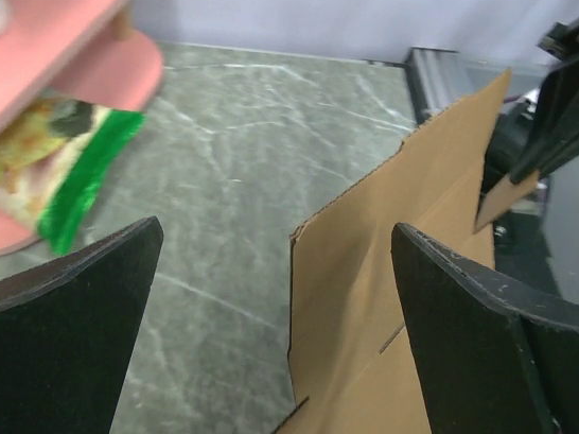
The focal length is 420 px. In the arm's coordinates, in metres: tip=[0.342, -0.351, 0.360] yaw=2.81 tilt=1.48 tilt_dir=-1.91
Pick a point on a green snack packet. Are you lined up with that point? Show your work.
Green snack packet: pixel (38, 173)
Going straight down, the gripper lands at: (248, 382)
Error right in the image ≈ -0.229 m
Error up in the image ≈ 0.170 m
Image right, in the arm's axes = (cos(yaw), sin(yaw)) = (cos(2.81), sin(2.81)) = (-0.946, 0.326)
Image up, in the arm's axes = (-sin(yaw), cos(yaw)) = (-0.326, -0.946)
Move = error right · image right + error up · image up = -0.229 · (-0.946, 0.326) + 0.170 · (-0.326, -0.946) = (0.161, -0.235) m
Goal = tip + move = (0.342, -0.351) + (0.161, -0.235) = (0.503, -0.586) m
Distance to move = √(0.161² + (-0.235)²) = 0.285 m
Lined up (within 0.02 m)? 0.285 ≥ 0.02, so no
